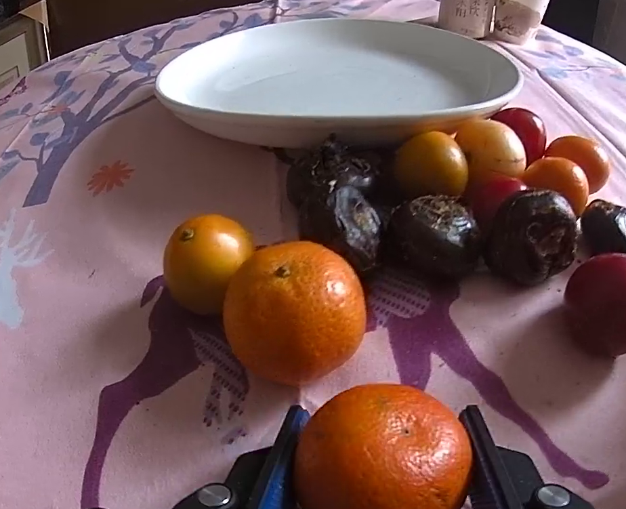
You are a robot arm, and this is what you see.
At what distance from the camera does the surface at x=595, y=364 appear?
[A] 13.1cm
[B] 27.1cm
[A]

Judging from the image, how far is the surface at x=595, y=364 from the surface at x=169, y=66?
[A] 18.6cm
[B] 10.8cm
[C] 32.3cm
[C]

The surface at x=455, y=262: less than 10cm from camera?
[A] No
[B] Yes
[A]

